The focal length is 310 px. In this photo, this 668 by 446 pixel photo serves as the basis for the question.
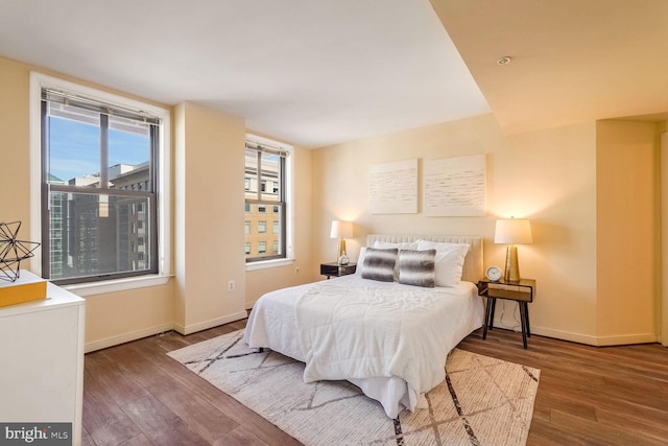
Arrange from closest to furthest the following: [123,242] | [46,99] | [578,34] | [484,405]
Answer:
[578,34] < [484,405] < [46,99] < [123,242]

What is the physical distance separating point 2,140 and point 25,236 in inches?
30.5

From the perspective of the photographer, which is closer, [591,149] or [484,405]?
[484,405]

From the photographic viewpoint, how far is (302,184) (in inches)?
205

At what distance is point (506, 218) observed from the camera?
3527mm

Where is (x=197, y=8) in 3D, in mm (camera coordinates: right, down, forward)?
(-825, -1295, 1887)

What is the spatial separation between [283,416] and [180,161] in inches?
109

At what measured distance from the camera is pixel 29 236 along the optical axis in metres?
2.59

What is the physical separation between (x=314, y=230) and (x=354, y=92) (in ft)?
9.02

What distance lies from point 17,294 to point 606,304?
4.52m

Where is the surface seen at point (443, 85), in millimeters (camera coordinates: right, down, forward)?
(1012, -1279, 2893)

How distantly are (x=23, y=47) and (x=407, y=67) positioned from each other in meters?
2.94

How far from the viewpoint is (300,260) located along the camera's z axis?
5.16 m

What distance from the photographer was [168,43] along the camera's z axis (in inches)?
88.9

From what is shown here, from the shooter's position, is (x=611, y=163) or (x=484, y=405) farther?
(x=611, y=163)

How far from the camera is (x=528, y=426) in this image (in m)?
1.88

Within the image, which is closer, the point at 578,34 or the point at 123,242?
the point at 578,34

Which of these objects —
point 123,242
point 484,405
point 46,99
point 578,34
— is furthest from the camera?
point 123,242

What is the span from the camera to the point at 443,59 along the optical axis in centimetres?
243

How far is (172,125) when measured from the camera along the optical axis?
11.5ft

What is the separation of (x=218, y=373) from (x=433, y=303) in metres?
1.85

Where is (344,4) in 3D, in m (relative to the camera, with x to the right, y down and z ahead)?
(0.06, -1.28, 1.83)

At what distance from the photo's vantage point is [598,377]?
8.11 feet
